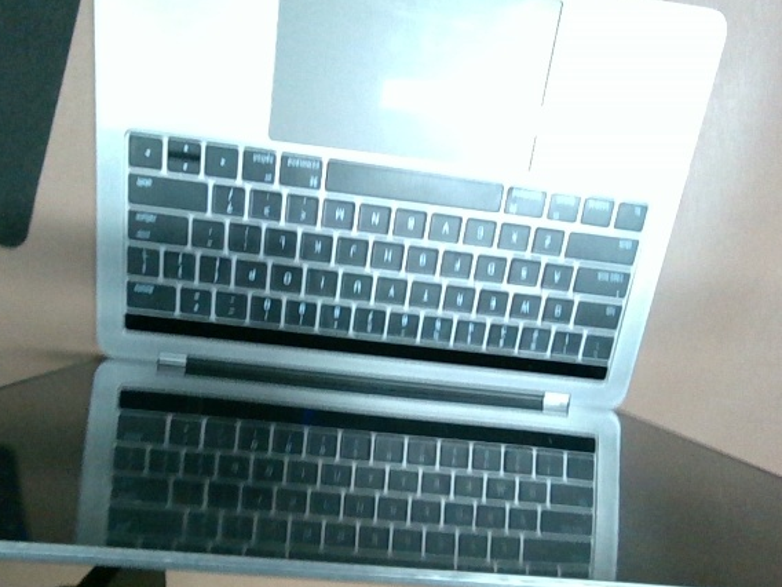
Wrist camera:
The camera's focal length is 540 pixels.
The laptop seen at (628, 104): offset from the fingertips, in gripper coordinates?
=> right 148 mm / up 166 mm / forward 120 mm
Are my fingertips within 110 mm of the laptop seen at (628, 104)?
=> no
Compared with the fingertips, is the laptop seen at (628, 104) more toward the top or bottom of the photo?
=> top
